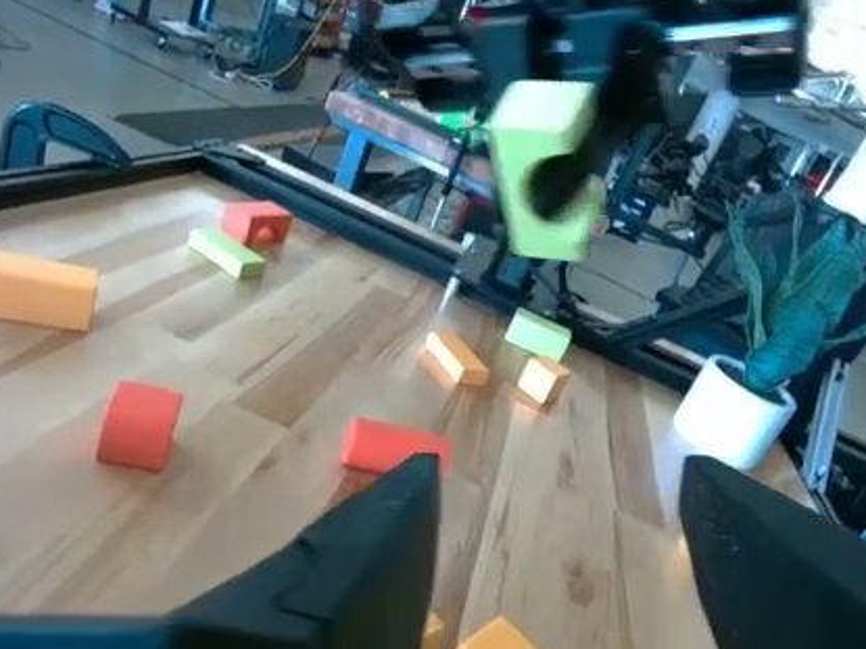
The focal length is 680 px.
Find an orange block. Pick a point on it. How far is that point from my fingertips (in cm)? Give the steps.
Where the fingertips would meet: at (574, 489), depth ≈ 11.0 cm
Orange block: at (28, 291), depth ≈ 38.4 cm
Ahead = object depth - fingertip depth = 38.4 - 11.0 = 27.4 cm
Right of the fingertips ≈ -28.8 cm
Down from the fingertips ≈ -6.5 cm
Total distance = √(ahead² + right² + down²) = √(27.4² + (-28.8)² + (-6.5)²) = 40.3 cm
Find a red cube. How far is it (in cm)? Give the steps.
Location: (142, 405)
Edge pixels: (130, 466), (148, 384)
Apparent span = √((148 - 130)² + (466 - 384)²) = 84 px
Physical span ≈ 4.1 cm
Distance from the camera = focal length × physical span / apparent span = 680 × 4.1 / 84 = 33.2 cm
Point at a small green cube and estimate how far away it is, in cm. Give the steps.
Location: (537, 334)
Edge pixels: (512, 323), (565, 347)
Apparent span = √((565 - 512)² + (347 - 323)²) = 58 px
Physical span ≈ 6.0 cm
Distance from the camera = focal length × physical span / apparent span = 680 × 6.0 / 58 = 70.3 cm
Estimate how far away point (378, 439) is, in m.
0.40
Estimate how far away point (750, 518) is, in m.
0.08
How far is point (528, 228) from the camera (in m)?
0.27
